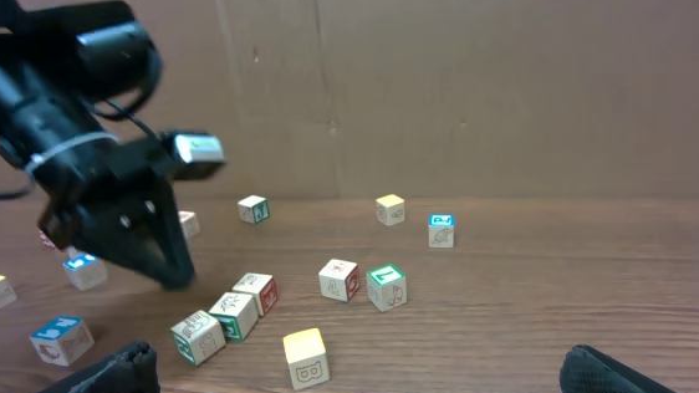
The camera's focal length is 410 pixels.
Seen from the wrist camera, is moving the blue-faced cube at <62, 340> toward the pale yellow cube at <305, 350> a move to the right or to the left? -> right
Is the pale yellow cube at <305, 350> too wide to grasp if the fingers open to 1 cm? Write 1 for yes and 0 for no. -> 1
